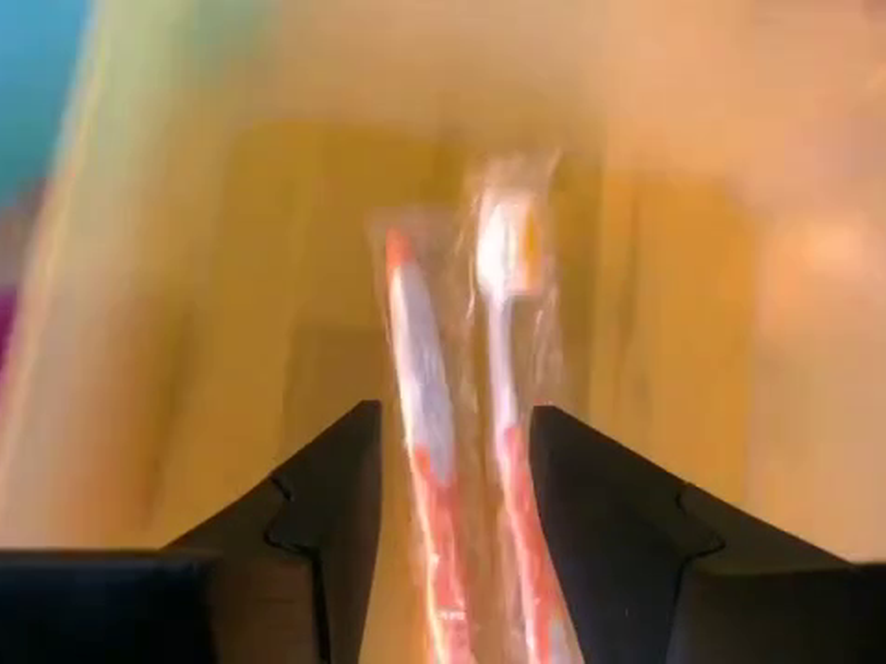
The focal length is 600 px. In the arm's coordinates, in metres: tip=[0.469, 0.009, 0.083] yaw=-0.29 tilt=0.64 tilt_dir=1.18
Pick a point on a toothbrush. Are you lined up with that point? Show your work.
Toothbrush: pixel (427, 412)
Where the gripper would land, going straight down: (433, 460)
Gap right in the picture ≈ -0.002 m
Gap up in the picture ≈ 0.012 m
Picture right, in the arm's axes = (cos(yaw), sin(yaw)) = (cos(-0.29), sin(-0.29)) = (0.958, -0.286)
Picture up, in the arm's axes = (-sin(yaw), cos(yaw)) = (0.286, 0.958)
Move = gap right · picture right + gap up · picture up = -0.002 · (0.958, -0.286) + 0.012 · (0.286, 0.958) = (0.002, 0.012) m
Target = tip + move = (0.469, 0.009) + (0.002, 0.012) = (0.471, 0.021) m
Distance to move = √(0.002² + 0.012²) = 0.012 m
Lined up (within 0.02 m)? 0.012 < 0.02, so yes
